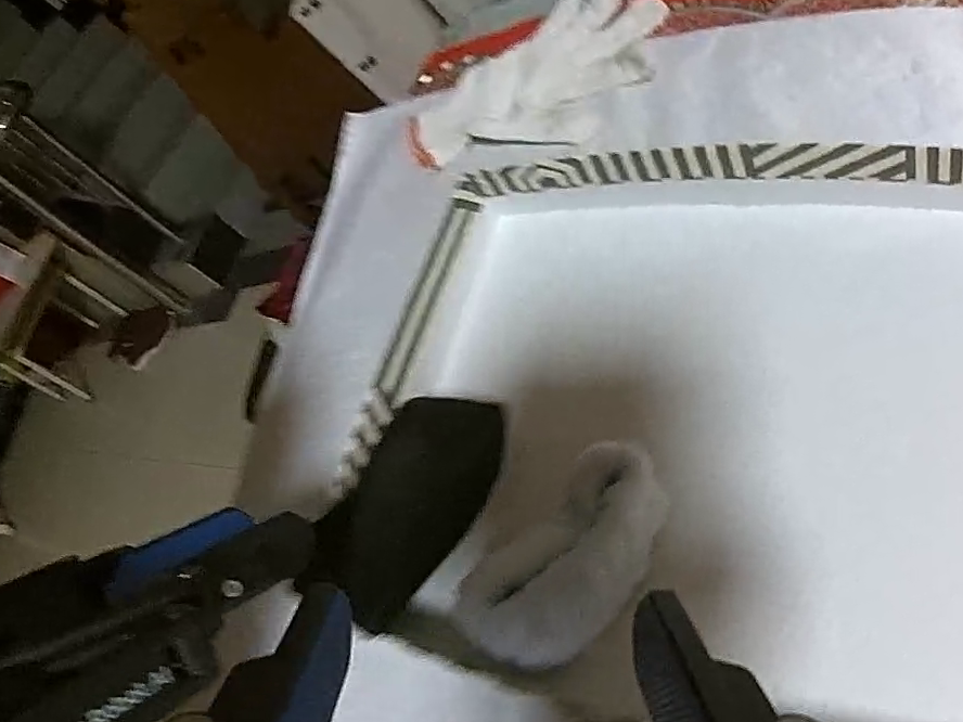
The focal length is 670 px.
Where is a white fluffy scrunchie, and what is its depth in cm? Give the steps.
Location: (542, 593)
Endpoints: (488, 653), (655, 475)
Apparent span = sqrt((655 - 488)^2 + (653 - 475)^2) = 244 px
True span ≈ 8.0 cm
Distance from the camera = focal length * true span / apparent span = 670 * 8.0 / 244 = 22.0 cm
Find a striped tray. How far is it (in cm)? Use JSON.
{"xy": [909, 383], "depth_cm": 20.8}
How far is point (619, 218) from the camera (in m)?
0.307
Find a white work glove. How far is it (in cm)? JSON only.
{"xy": [524, 94], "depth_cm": 38.3}
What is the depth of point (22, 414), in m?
2.748
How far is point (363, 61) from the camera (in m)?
0.847
